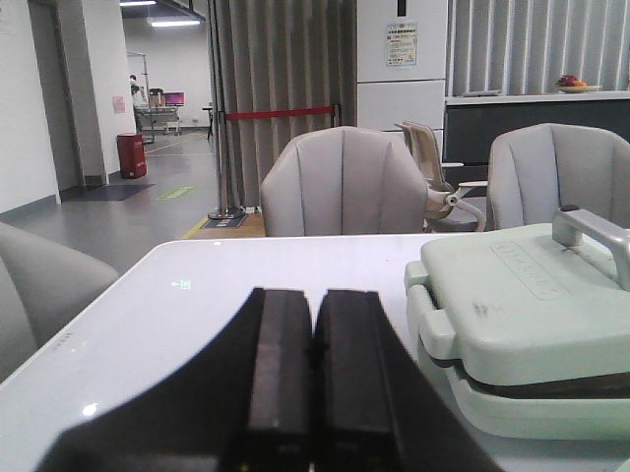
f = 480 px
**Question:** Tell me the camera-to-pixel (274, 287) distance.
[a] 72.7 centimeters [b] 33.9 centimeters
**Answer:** a

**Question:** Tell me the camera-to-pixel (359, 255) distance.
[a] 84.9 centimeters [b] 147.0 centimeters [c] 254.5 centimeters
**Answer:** a

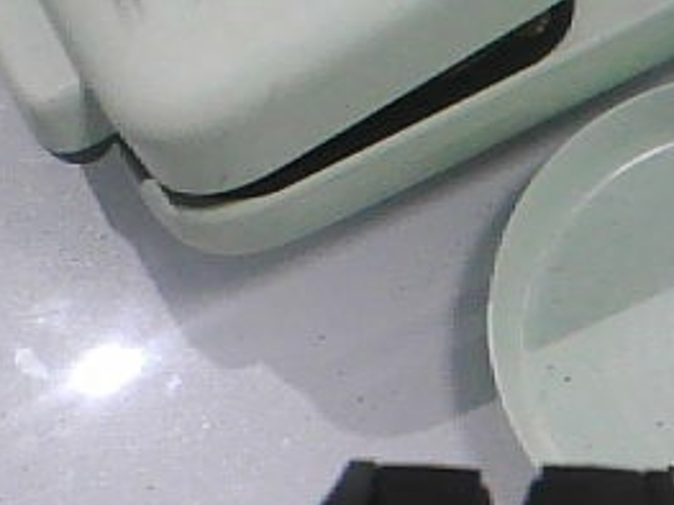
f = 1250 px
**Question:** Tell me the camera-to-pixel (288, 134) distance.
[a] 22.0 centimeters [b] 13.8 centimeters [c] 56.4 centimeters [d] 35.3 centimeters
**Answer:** d

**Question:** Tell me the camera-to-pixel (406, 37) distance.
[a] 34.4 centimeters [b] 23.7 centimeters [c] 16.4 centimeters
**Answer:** a

